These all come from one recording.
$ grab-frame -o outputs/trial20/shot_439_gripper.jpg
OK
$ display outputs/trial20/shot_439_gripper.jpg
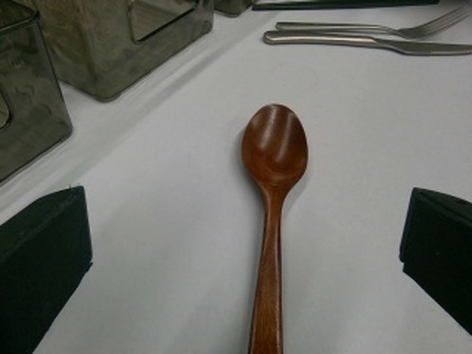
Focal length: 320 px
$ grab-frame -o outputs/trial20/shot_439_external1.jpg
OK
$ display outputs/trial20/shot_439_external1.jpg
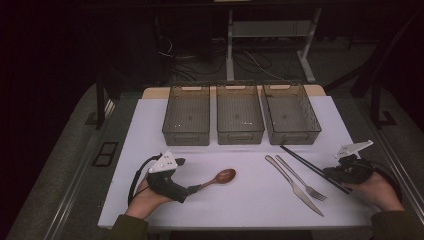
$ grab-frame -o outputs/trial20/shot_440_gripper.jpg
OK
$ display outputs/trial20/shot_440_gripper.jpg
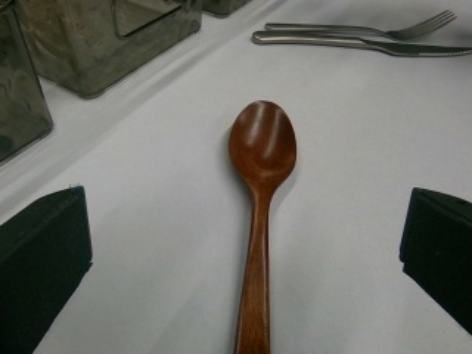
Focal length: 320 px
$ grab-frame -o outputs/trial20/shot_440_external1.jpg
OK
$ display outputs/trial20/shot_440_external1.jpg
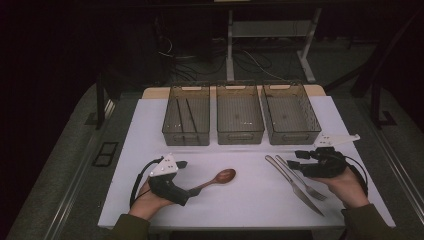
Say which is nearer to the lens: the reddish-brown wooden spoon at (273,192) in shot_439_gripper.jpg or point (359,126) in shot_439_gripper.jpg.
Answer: the reddish-brown wooden spoon at (273,192) in shot_439_gripper.jpg
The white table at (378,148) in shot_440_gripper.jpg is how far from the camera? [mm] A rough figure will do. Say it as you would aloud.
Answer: two hundred twenty-six millimetres
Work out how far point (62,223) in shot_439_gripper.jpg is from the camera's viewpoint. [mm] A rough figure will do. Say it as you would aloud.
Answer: seventy-three millimetres
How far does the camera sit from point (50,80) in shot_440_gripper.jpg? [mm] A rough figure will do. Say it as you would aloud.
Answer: two hundred thirty-one millimetres
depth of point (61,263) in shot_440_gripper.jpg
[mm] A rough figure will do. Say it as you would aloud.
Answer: sixty-eight millimetres
